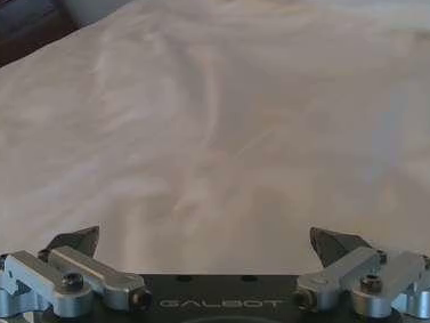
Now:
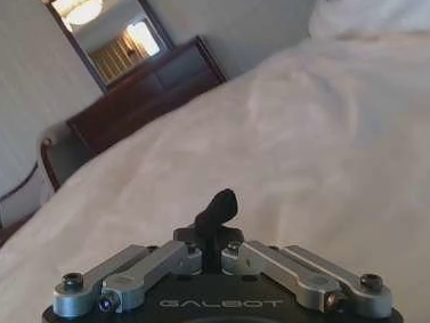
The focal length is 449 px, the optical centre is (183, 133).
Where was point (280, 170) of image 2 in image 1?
[130, 160]
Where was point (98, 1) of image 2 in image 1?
out of view
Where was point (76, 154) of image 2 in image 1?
out of view
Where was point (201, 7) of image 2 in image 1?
out of view
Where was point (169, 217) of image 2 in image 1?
out of view
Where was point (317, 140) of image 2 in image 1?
[173, 124]
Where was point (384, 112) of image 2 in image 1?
[247, 95]
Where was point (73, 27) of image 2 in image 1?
out of view
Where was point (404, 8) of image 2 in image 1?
out of view
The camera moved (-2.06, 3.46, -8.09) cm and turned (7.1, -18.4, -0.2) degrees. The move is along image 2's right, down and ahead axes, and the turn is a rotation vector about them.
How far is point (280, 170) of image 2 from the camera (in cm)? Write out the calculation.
Match in image 1: (130, 160)
Lens distortion: small
Without the rotation = (130, 160) rotated by (-7.1, 18.4, 0.2) degrees = (276, 218)
Shift in y = 218 - 170 = 48 px
Pixels from centre = 218 - 133 = 85 px
Depth = (focal length * move down - pixels from centre * move ahead) / shift = (449 * 3.46 - 85 * (-8.09)) / 48 = (1553.54 - (-687.65)) / 48 = 2241.19 / 48 = 46.7 cm
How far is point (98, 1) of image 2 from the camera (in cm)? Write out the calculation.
Match in image 1: out of view, so can't triangulate
Depth ~ 350.8 cm
